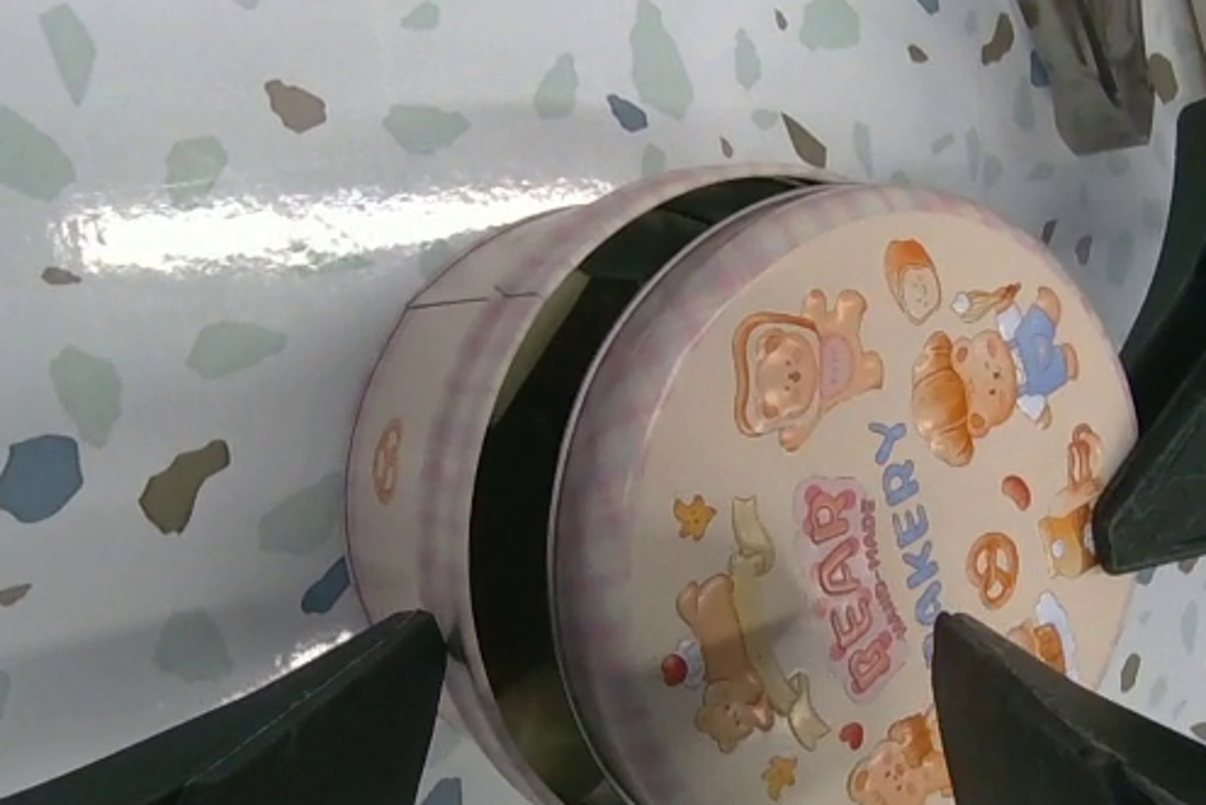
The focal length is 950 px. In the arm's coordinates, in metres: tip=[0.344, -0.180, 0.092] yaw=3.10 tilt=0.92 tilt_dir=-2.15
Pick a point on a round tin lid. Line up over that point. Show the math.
Round tin lid: pixel (857, 424)
Where the gripper would land: (682, 631)
Error right in the image ≈ 0.033 m
Error up in the image ≈ 0.031 m
Image right, in the arm's axes = (cos(yaw), sin(yaw)) = (cos(3.10), sin(3.10)) = (-0.999, 0.042)
Image up, in the arm's axes = (-sin(yaw), cos(yaw)) = (-0.042, -0.999)
Move = error right * image right + error up * image up = 0.033 * (-0.999, 0.042) + 0.031 * (-0.042, -0.999) = (-0.034, -0.030) m
Target = tip + move = (0.344, -0.180) + (-0.034, -0.030) = (0.310, -0.210) m
Distance to move = sqrt((-0.034)^2 + (-0.030)^2) = 0.045 m
Lined up already (within 0.02 m)? 0.045 >= 0.02, so no
